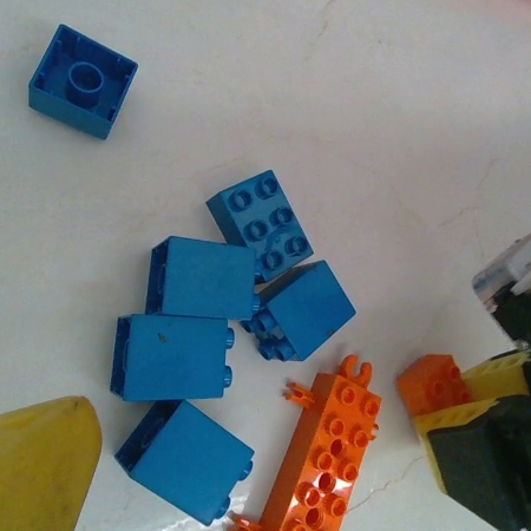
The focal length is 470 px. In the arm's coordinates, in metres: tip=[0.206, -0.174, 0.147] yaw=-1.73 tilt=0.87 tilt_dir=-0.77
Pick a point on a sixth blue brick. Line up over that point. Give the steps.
Sixth blue brick: pixel (83, 79)
Spot straight below the gripper: (178, 390)
Offset right in the image ≈ -0.044 m
Offset up in the image ≈ 0.126 m
Image right, in the arm's axes = (cos(yaw), sin(yaw)) = (cos(-1.73), sin(-1.73)) = (-0.159, -0.987)
Image up, in the arm's axes = (-sin(yaw), cos(yaw)) = (0.987, -0.159)
Move = offset right × image right + offset up × image up = -0.044 × (-0.159, -0.987) + 0.126 × (0.987, -0.159) = (0.131, 0.023) m
Target = tip + move = (0.206, -0.174) + (0.131, 0.023) = (0.337, -0.151) m
Distance to move = √(0.131² + 0.023²) = 0.133 m
Lined up before moving (within 0.02 m)? 0.133 ≥ 0.02, so no
